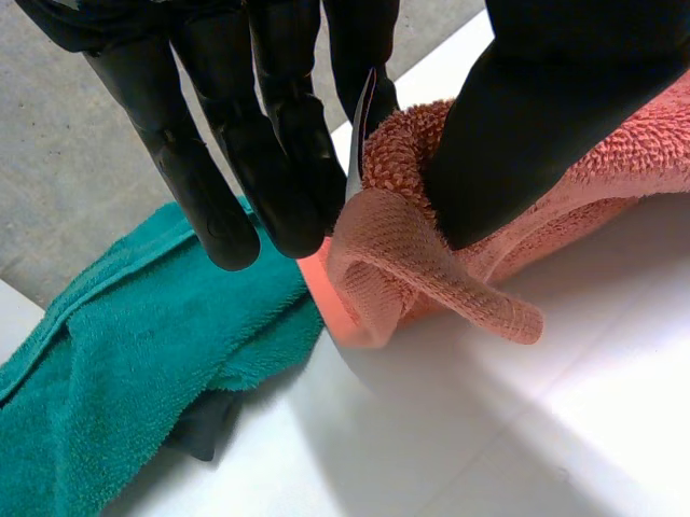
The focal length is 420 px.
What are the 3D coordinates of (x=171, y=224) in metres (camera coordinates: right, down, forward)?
(-0.139, -0.030, 0.338)

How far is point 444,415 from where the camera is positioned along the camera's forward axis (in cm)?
19.0

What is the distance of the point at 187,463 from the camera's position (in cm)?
25.3

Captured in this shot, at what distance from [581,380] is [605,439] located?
0.03m

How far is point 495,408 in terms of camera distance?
17.9cm

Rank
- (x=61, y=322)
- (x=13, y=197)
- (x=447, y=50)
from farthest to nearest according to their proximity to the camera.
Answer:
(x=447, y=50)
(x=13, y=197)
(x=61, y=322)

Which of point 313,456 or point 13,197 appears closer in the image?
point 313,456

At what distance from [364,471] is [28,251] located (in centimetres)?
57.5

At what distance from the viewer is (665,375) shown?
0.507 feet

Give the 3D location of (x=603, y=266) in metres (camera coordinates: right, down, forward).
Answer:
(0.122, 0.002, 0.200)

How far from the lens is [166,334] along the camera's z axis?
0.796 feet

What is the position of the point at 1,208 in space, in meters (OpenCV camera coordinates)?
(-0.435, -0.068, 0.530)

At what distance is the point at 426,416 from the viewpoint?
7.65 inches

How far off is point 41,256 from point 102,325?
417 mm

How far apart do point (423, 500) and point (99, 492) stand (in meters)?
0.17

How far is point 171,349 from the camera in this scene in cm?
23.6

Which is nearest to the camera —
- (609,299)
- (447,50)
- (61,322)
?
(609,299)

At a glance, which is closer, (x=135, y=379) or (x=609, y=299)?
(x=609, y=299)

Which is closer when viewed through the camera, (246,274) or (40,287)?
(246,274)

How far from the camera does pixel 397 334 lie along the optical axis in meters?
0.24

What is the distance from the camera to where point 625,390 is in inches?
6.19

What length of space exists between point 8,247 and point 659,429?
26.91 inches
